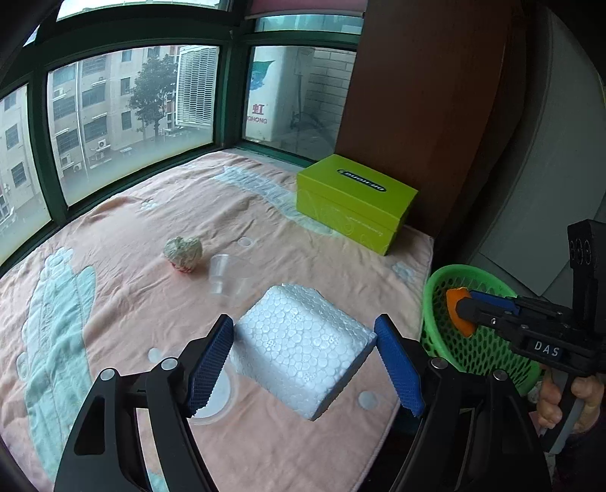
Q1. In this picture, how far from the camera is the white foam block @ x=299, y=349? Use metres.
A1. 0.106 m, roughly.

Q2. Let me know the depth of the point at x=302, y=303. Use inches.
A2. Looks like 4.8 in.

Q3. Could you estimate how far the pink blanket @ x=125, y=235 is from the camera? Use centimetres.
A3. About 35.5 cm from the camera.

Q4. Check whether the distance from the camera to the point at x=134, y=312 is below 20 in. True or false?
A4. true

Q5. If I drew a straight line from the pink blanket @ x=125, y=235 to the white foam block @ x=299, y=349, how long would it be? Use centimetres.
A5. Best guess: 43.1 cm.

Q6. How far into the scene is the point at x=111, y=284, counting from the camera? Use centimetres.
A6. Around 27.0 cm.

